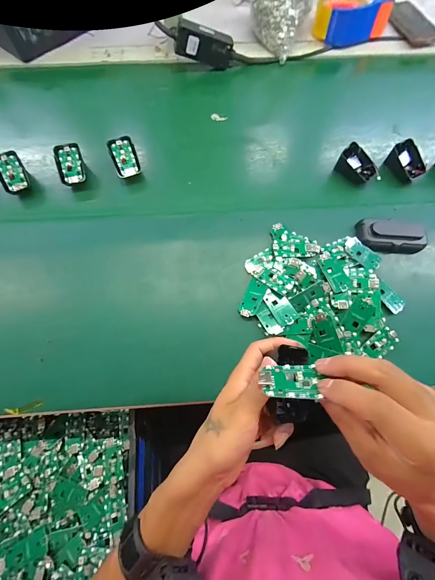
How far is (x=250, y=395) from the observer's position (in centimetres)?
23.5

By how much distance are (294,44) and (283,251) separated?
0.536 m

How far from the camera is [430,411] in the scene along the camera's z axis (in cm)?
17.8

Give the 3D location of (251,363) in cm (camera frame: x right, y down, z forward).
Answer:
(3.4, 7.3, 26.6)

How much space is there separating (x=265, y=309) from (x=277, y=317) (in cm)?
2.2

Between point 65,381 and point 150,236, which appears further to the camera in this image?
point 150,236

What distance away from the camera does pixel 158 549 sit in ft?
0.780

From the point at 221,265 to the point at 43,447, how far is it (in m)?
0.409

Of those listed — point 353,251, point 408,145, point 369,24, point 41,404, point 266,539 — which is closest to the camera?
point 266,539

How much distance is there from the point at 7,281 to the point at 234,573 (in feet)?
1.568

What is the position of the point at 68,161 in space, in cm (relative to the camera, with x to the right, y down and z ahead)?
(-25.9, -22.3, 46.9)

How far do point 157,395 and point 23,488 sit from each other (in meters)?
0.230

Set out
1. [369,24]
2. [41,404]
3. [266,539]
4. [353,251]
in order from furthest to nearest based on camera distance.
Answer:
1. [369,24]
2. [353,251]
3. [41,404]
4. [266,539]

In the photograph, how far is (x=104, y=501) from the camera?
408 mm

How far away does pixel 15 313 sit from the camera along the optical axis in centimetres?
39.7

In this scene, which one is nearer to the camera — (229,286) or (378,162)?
(229,286)

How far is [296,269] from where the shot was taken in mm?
416

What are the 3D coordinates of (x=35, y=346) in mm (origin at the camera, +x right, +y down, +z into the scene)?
(-264, 83, 392)

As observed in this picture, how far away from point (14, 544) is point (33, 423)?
6.30 inches

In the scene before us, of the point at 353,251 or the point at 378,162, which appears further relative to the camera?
the point at 378,162

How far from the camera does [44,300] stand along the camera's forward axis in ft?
1.383

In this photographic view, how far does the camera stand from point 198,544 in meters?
0.356

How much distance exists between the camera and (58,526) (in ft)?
1.342
